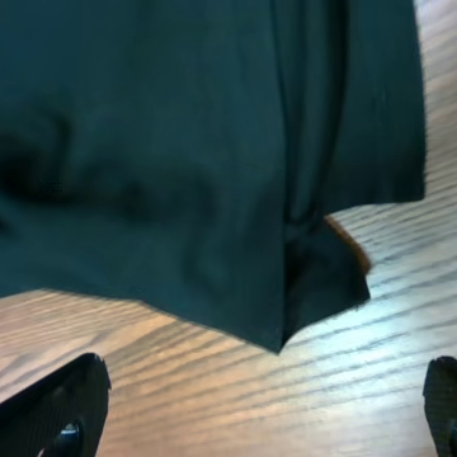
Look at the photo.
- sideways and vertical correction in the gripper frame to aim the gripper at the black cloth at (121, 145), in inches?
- Shift 2.5 in left and 1.1 in up.
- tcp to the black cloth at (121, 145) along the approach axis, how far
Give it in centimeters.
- Something like 10.8 cm.
